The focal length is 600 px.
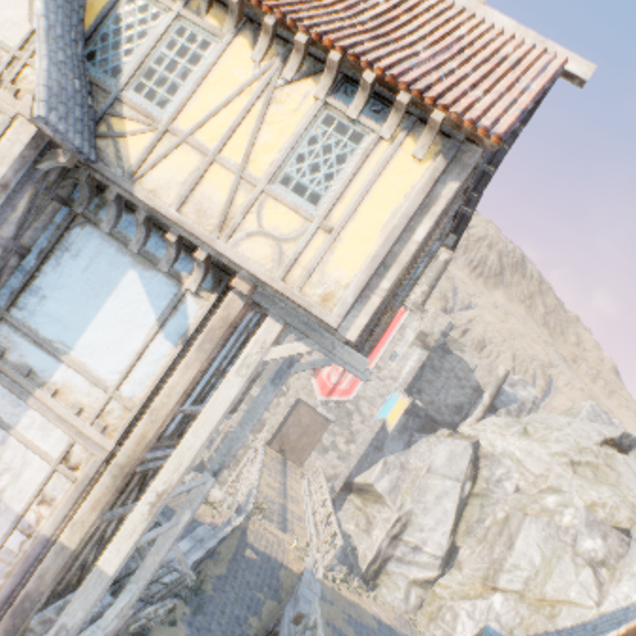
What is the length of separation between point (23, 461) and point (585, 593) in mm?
33817

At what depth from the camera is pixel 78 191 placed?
874 centimetres

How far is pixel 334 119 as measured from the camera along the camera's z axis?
792 centimetres

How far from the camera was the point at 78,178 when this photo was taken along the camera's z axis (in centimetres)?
828

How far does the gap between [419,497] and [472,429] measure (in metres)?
7.00

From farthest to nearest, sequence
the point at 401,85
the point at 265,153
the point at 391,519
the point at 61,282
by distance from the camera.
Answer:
the point at 391,519, the point at 61,282, the point at 265,153, the point at 401,85

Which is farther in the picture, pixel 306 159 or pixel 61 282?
pixel 61 282

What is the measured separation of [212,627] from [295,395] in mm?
25743

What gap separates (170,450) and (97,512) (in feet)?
6.91

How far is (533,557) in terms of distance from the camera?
36.0 meters

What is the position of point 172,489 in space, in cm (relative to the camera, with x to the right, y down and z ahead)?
(-188, 223, 786)

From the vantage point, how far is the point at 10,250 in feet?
27.2

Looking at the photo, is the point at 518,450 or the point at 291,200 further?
the point at 518,450

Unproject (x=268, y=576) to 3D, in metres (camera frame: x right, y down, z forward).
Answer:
(-1.70, 9.07, 21.18)

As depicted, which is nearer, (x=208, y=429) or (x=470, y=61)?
(x=208, y=429)

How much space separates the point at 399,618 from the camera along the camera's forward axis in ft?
80.0

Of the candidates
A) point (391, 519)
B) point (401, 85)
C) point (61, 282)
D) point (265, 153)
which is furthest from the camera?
point (391, 519)

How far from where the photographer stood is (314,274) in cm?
764

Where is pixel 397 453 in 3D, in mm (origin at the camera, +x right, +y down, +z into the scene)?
(5813, 9885, 43793)

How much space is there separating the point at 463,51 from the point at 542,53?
61.7 inches

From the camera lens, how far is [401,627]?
23.4 m

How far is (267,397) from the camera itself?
1061cm

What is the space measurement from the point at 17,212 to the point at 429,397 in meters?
40.7
